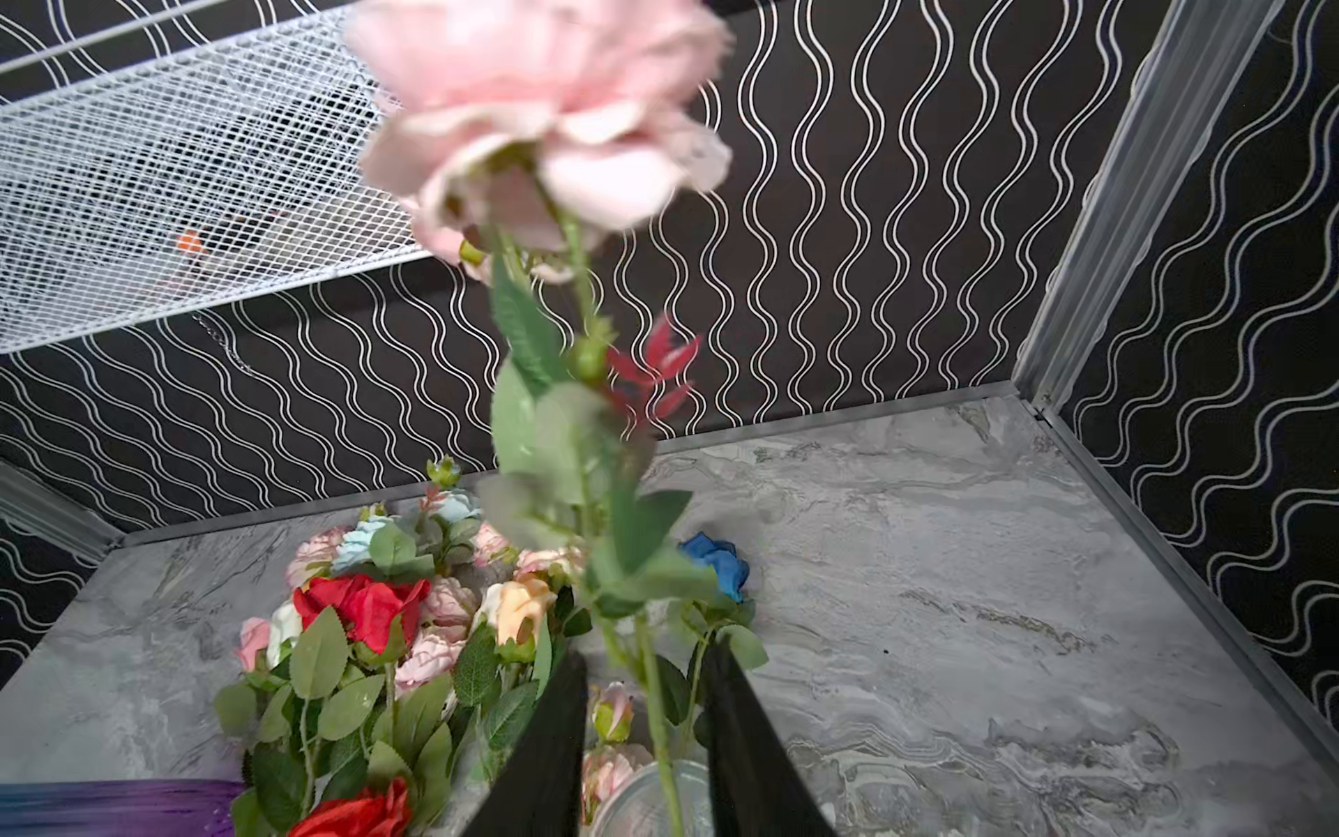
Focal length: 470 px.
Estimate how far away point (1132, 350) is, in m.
0.419
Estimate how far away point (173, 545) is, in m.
0.591
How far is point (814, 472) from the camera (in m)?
0.479
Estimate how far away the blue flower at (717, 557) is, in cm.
36.6
